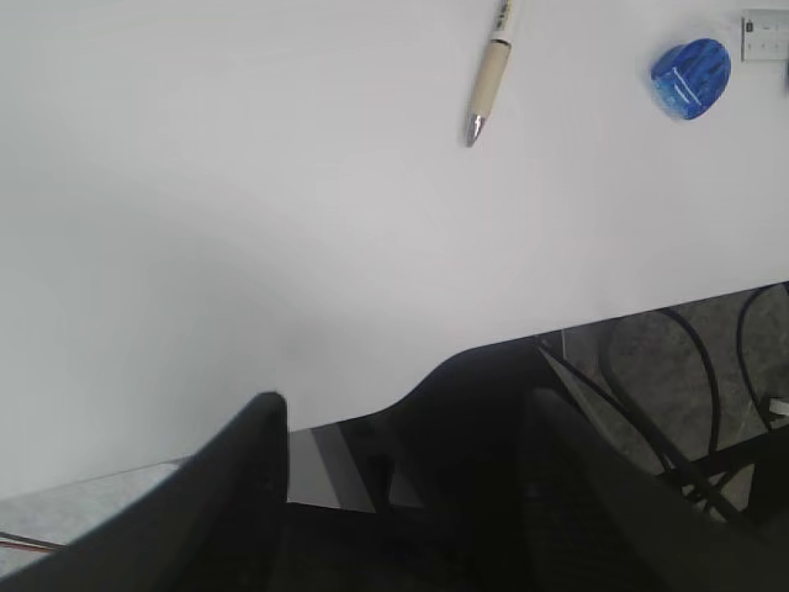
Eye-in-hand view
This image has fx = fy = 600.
> Does the white pen at (499, 46) appear on the left or right relative to the tool tip?
right
> Quick sanity check: is the blue translucent pencil sharpener at (692, 74) closer than 80 centimeters to the end effector tips? (Y/N)
Y
> Moving forward 10 centimeters along where it's aimed, does the hand stay short of the white pen at (499, 46)? (Y/N)
Y
> Which vertical adjustment, up or down in the camera picture, aims the jaws straight at the white pen at (499, 46)?
up
